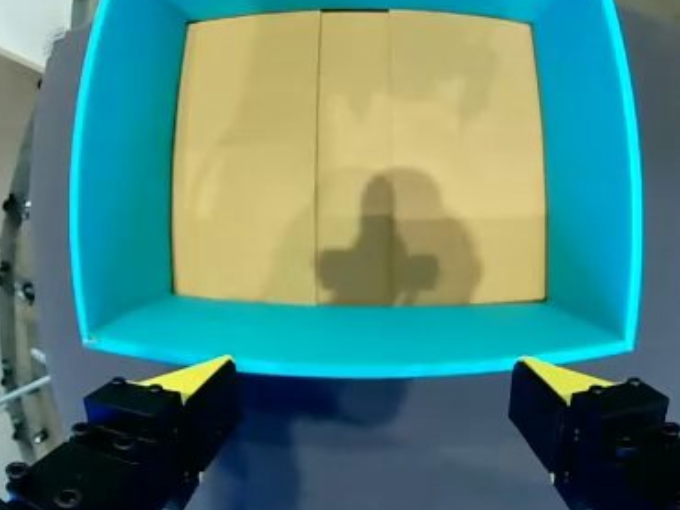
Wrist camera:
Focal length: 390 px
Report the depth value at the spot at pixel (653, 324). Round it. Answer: The camera is 32 centimetres from the spot at pixel (653, 324).
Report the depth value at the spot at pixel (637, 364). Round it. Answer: The camera is 33 centimetres from the spot at pixel (637, 364).
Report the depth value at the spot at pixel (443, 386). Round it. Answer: The camera is 35 centimetres from the spot at pixel (443, 386).
